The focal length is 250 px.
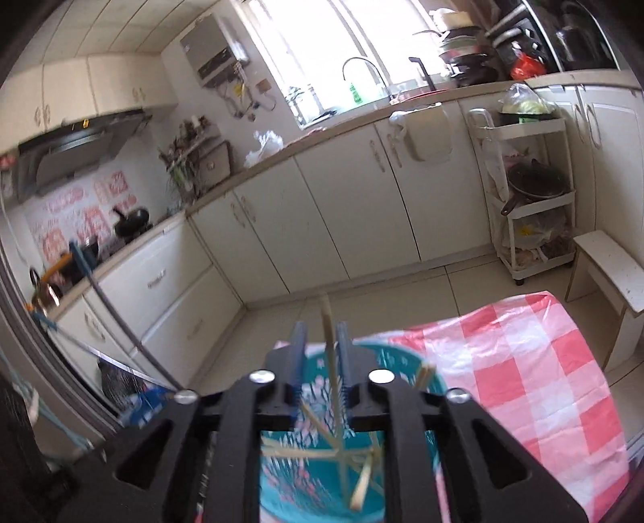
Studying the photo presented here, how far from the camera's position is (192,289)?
122.7 cm

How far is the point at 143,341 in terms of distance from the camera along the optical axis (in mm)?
872

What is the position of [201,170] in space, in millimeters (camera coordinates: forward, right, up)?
(1545, -877, 719)

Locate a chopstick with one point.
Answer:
[328,334]

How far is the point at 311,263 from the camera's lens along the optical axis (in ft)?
4.214

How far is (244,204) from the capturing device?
1.178 metres

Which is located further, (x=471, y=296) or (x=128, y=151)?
(x=128, y=151)

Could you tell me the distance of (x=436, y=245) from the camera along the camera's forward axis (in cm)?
106.2

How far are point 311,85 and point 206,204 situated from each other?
1.006 metres

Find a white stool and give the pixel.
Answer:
(607, 274)

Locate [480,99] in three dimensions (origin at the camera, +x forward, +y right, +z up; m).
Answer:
(0.653, 0.629, 0.675)

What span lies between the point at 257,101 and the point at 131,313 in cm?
146.4

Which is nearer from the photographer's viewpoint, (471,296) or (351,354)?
(351,354)

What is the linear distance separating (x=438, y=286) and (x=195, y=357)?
126.2 cm

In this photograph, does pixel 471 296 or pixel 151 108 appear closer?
pixel 471 296

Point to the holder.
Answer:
[298, 486]

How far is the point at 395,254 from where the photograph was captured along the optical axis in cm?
114.6

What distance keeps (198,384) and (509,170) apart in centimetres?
176.1

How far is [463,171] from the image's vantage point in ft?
2.770

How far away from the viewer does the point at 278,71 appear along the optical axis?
1.232m
